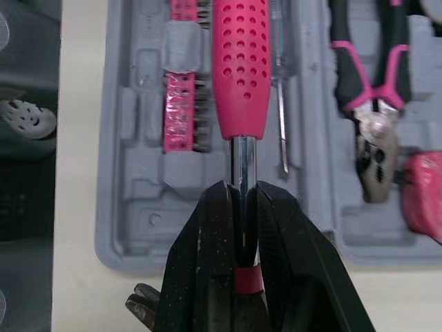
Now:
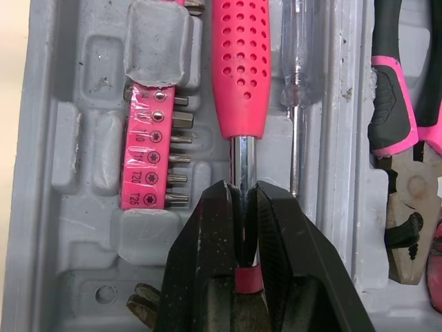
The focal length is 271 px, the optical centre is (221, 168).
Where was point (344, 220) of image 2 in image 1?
[321, 154]
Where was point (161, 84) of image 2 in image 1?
[186, 72]
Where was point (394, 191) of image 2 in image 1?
[359, 134]
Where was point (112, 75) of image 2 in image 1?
[153, 72]
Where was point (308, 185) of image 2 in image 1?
[292, 131]
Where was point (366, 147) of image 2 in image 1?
[332, 102]
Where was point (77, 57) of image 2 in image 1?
[131, 63]
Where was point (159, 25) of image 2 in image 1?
[182, 36]
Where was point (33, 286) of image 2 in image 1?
[112, 201]
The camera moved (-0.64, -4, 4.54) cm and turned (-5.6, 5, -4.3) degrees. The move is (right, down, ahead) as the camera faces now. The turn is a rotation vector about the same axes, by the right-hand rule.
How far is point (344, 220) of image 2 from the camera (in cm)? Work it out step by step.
In image 1: (321, 154)
Lens distortion: small
Corrected for the turn = (321, 154) rotated by (5.6, -5, 4.3) degrees = (297, 135)
Disparity in y = 135 - 220 = -85 px
Pixels from centre = 135 - 168 = -33 px
Depth = (focal length * move down - pixels from centre * move ahead) / disparity = (271 * (-4) - (-33) * 4.54) / (-85) = (-1084 - (-149.82)) / (-85) = -934.18 / (-85) = 11.0 cm
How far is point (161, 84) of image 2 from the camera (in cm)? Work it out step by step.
In image 1: (186, 72)
Lens distortion: small
Corrected for the turn = (186, 72) rotated by (5.6, -5, 4.3) degrees = (168, 36)
Disparity in y = 36 - 84 = -48 px
Pixels from centre = 36 - 168 = -132 px
Depth = (focal length * move down - pixels from centre * move ahead) / disparity = (271 * (-4) - (-132) * 4.54) / (-48) = (-1084 - (-599.28)) / (-48) = -484.72 / (-48) = 10.1 cm
